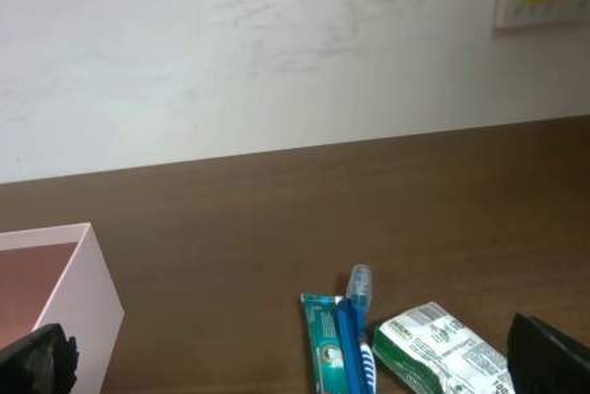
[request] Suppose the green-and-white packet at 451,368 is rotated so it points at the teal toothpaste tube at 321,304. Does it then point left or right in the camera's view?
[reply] left
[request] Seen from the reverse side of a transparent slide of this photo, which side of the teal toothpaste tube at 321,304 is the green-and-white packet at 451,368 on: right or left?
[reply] left
